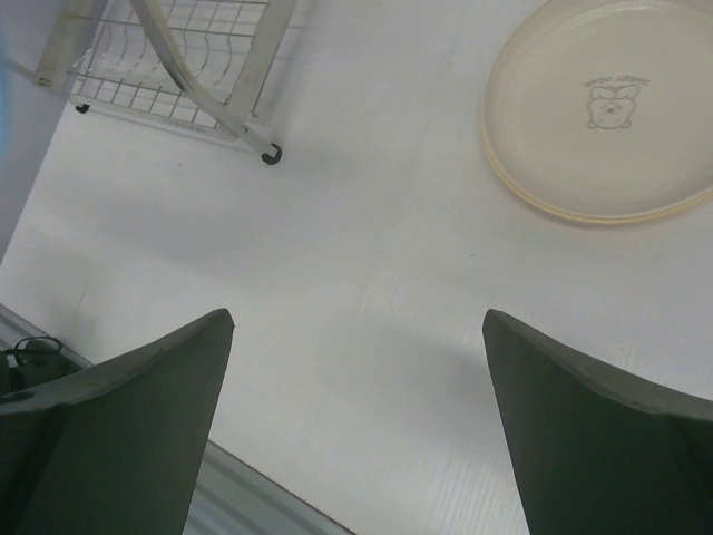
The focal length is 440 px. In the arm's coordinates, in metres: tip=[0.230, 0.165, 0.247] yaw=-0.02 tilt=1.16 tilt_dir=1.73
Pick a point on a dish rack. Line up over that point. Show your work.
Dish rack: at (176, 61)
Going straight down, the gripper lands at: (467, 358)
Error right in the picture: about -0.191 m
Error up in the picture: about 0.230 m
Picture right, in the arm's axes = (cos(yaw), sin(yaw)) = (cos(-0.02), sin(-0.02)) = (1.000, -0.020)
Picture up, in the arm's axes = (-sin(yaw), cos(yaw)) = (0.020, 1.000)
Move = error right * picture right + error up * picture up = -0.191 * (1.000, -0.020) + 0.230 * (0.020, 1.000) = (-0.186, 0.234) m
New position = tip + move = (0.230, 0.165) + (-0.186, 0.234) = (0.044, 0.399) m
Length of the move = sqrt((-0.186)^2 + 0.234^2) = 0.299 m
Already lined up (within 0.02 m)? 0.299 >= 0.02, so no
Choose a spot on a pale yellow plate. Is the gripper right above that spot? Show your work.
Pale yellow plate: at (597, 114)
Going straight down, the gripper lands at: (467, 358)
Error right in the picture: about 0.119 m
Error up in the picture: about 0.192 m
Picture right, in the arm's axes = (cos(yaw), sin(yaw)) = (cos(-0.02), sin(-0.02)) = (1.000, -0.020)
Picture up, in the arm's axes = (-sin(yaw), cos(yaw)) = (0.020, 1.000)
Move = error right * picture right + error up * picture up = 0.119 * (1.000, -0.020) + 0.192 * (0.020, 1.000) = (0.123, 0.190) m
New position = tip + move = (0.230, 0.165) + (0.123, 0.190) = (0.353, 0.355) m
Length of the move = sqrt(0.123^2 + 0.190^2) = 0.226 m
Lined up (within 0.02 m)? 0.226 >= 0.02, so no
